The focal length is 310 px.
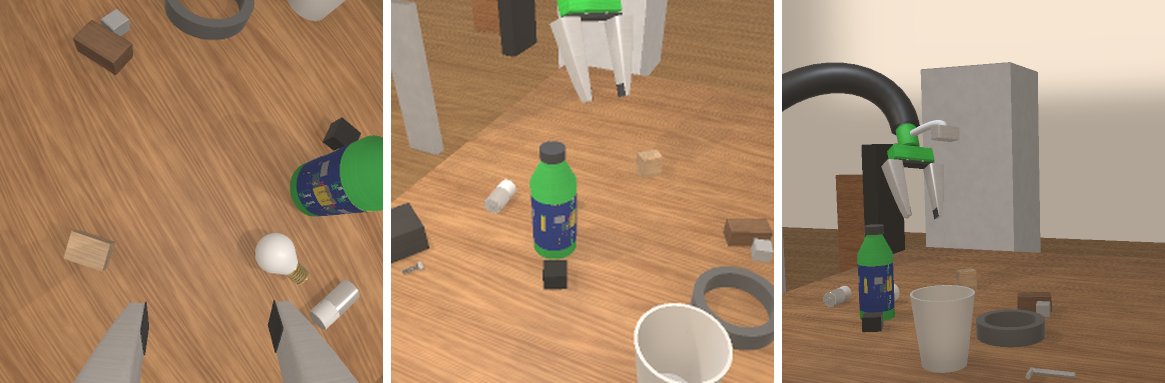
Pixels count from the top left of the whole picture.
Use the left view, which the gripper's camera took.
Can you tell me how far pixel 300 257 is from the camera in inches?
11.44

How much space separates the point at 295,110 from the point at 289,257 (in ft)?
0.51

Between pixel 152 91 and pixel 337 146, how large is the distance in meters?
0.20

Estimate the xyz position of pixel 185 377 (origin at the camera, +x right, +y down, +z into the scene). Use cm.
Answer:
(-0.5, 18.0, 26.2)

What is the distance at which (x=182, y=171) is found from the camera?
285 mm

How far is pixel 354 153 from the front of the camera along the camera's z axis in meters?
0.20

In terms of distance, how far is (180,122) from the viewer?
0.952ft

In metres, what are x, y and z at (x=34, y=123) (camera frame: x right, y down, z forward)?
(-0.153, -0.066, 0.271)

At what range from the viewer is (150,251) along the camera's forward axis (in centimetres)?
27.3

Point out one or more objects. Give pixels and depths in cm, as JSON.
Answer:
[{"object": "bottle", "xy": [363, 175], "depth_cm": 18.8}, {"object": "block", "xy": [89, 250], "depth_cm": 23.2}, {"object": "bulb", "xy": [280, 257], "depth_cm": 25.0}, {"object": "cube", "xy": [116, 22], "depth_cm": 27.2}, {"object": "battery", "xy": [334, 304], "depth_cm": 26.5}]

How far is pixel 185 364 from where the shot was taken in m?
0.26

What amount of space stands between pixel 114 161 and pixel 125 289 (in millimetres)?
117

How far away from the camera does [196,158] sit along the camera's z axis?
0.944ft

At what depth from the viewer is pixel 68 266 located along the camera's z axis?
26.1cm
